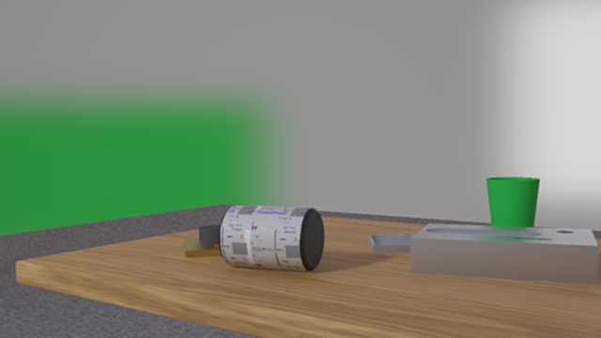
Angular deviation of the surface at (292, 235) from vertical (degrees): 16
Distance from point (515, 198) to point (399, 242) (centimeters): 17.0
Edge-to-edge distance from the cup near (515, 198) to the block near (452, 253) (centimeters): 7.5
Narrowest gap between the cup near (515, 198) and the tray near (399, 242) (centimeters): 10.9
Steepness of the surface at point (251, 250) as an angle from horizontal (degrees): 74
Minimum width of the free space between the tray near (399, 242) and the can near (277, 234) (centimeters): 10.3
